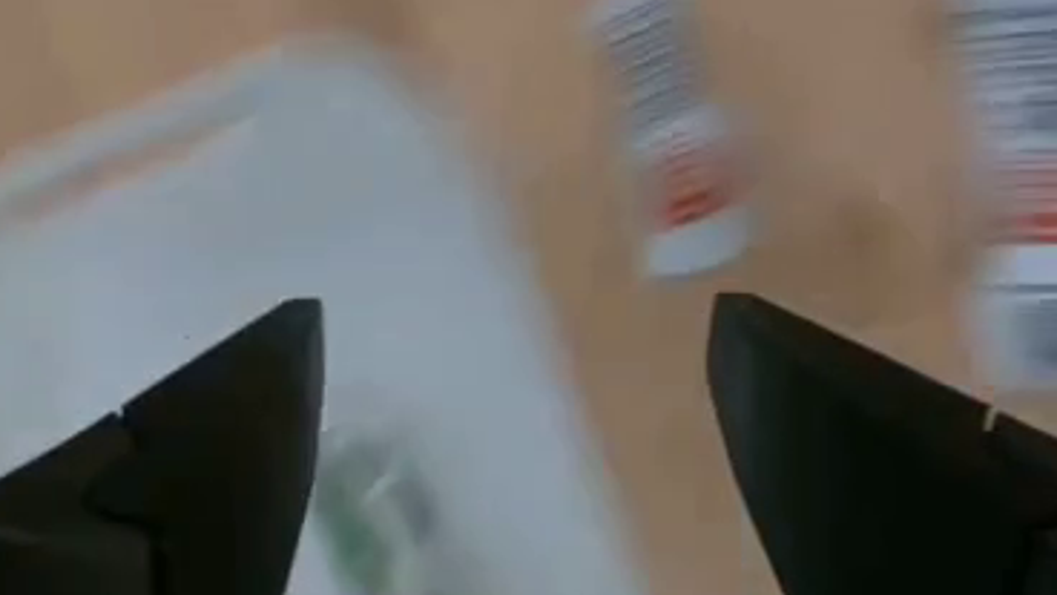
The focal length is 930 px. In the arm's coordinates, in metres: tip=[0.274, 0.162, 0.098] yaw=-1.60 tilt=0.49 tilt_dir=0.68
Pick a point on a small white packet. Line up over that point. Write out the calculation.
Small white packet: pixel (1035, 21)
Going straight down, the gripper lands at: (621, 259)
Gap right in the image ≈ 0.081 m
Gap up in the image ≈ 0.049 m
Image right, in the arm's axes = (cos(yaw), sin(yaw)) = (cos(-1.60), sin(-1.60)) = (-0.029, -1.000)
Image up, in the arm's axes = (-sin(yaw), cos(yaw)) = (1.000, -0.029)
Move = gap right · image right + gap up · image up = 0.081 · (-0.029, -1.000) + 0.049 · (1.000, -0.029) = (0.047, -0.082) m
New position = tip + move = (0.274, 0.162) + (0.047, -0.082) = (0.321, 0.080) m
Length of the move = √(0.047² + (-0.082)²) = 0.095 m
Lined up before moving (within 0.02 m)? 0.095 ≥ 0.02, so no
